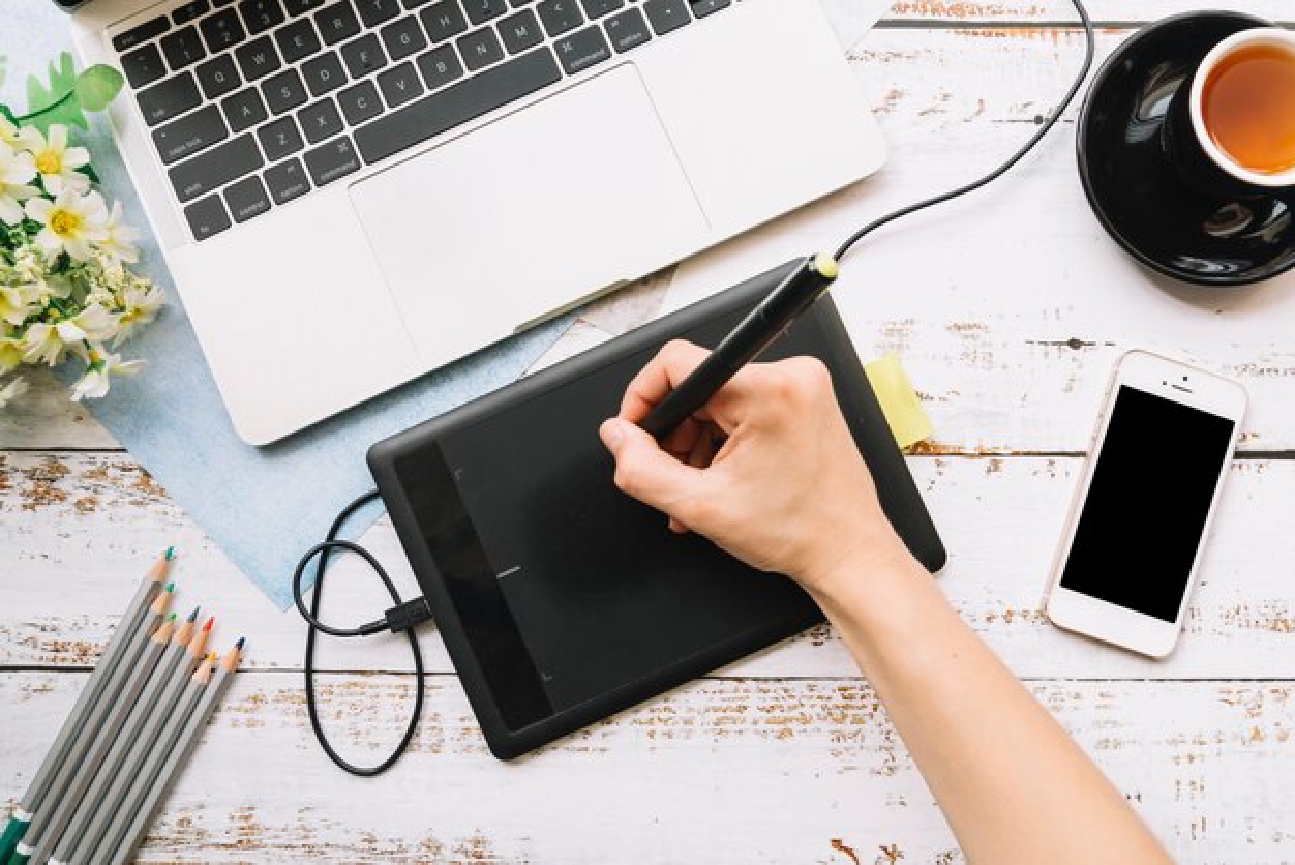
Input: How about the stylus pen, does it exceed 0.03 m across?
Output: No.
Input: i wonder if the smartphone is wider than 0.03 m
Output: Yes.
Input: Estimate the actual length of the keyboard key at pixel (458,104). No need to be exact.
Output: 0.09 m.
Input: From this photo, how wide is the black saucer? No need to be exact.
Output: 0.11 m.
